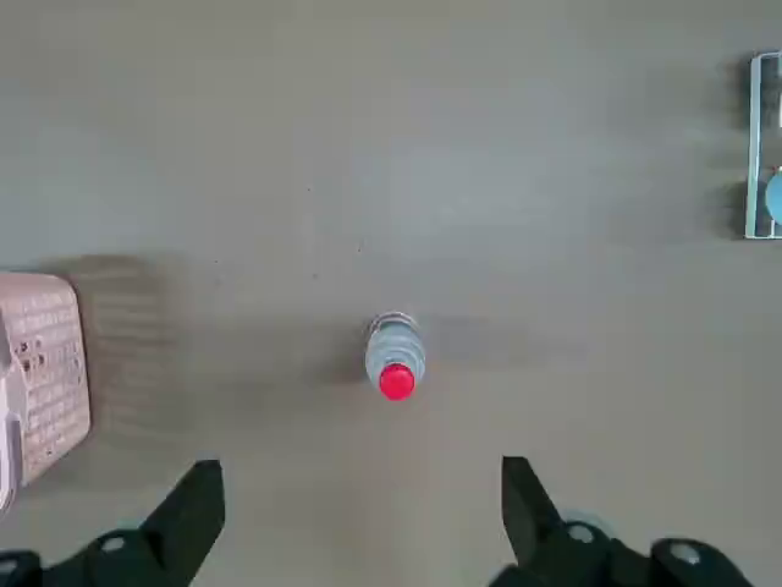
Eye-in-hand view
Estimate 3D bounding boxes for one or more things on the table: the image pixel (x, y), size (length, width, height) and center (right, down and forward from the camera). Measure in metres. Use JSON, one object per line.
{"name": "plastic bottle", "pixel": [395, 354], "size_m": [0.056, 0.054, 0.224], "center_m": [0.005, 0.055, 0.526]}

